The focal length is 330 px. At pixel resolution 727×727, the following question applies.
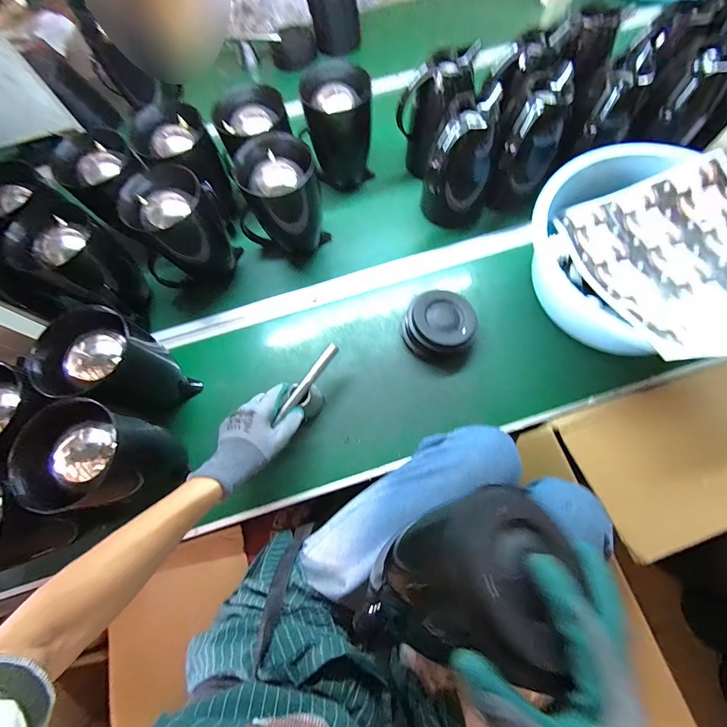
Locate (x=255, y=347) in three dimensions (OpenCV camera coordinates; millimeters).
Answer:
(-204, -29, 621)

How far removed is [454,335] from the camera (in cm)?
57.0

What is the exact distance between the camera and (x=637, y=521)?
0.474 meters

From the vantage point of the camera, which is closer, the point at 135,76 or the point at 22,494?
the point at 22,494

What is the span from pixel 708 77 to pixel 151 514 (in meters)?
1.057

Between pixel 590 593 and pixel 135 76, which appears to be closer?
pixel 590 593

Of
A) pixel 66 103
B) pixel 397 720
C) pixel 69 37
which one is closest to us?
pixel 397 720

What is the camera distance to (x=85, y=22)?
0.671 m

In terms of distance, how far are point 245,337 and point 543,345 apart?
0.549m

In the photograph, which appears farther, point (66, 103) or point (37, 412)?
point (66, 103)

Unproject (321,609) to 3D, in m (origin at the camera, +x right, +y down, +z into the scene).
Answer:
(-0.051, 0.299, 0.401)

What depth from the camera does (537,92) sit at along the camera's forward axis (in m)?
0.557

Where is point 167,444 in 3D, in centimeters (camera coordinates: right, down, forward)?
(-29.6, 12.2, 49.9)

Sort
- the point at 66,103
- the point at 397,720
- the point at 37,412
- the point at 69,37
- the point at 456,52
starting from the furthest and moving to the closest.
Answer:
the point at 69,37
the point at 66,103
the point at 456,52
the point at 37,412
the point at 397,720

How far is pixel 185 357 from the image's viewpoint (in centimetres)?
59.8

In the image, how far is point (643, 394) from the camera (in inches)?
21.81

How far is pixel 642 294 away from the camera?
1.678ft

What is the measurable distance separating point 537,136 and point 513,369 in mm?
419

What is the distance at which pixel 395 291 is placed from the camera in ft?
2.113

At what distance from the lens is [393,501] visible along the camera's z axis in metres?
0.430

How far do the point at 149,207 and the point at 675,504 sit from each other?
922 mm

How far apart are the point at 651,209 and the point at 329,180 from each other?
0.605 m

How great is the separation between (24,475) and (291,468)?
0.324 metres
